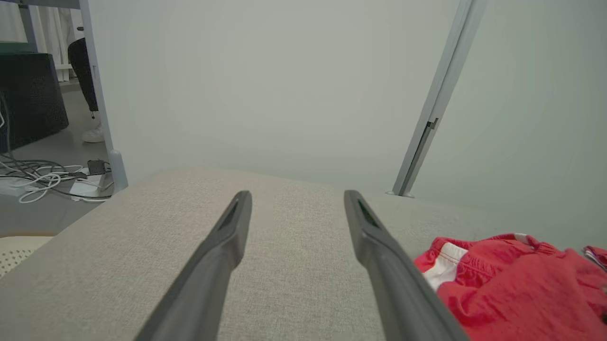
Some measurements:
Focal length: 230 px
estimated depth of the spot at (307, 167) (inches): 30.6
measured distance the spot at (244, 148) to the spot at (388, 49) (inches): 20.1
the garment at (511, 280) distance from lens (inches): 7.9
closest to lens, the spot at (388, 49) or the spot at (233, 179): spot at (233, 179)
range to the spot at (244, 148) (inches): 29.9
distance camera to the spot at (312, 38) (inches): 24.4
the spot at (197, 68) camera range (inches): 26.1
